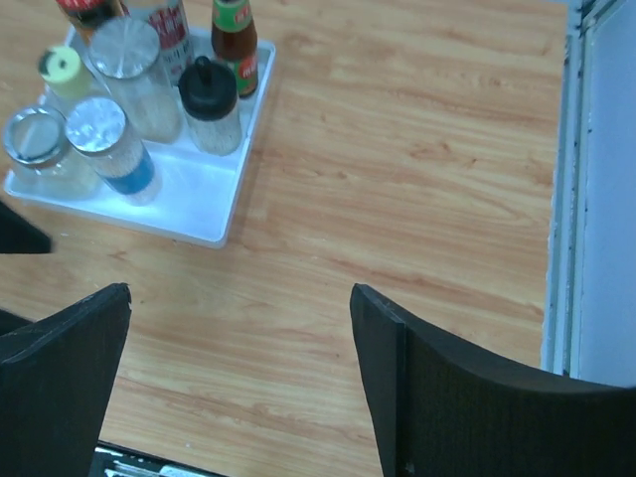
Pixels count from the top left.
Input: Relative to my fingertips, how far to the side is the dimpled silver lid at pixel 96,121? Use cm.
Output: 14.2 cm to the left.
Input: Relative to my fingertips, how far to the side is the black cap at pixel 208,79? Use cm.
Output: 4.4 cm to the left.
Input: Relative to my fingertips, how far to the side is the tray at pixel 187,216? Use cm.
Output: 7.9 cm to the left.
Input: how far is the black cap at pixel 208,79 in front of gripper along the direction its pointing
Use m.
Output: 0.330 m.
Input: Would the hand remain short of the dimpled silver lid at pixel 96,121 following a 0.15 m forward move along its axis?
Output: Yes.
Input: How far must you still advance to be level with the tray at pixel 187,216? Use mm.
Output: 278 mm.
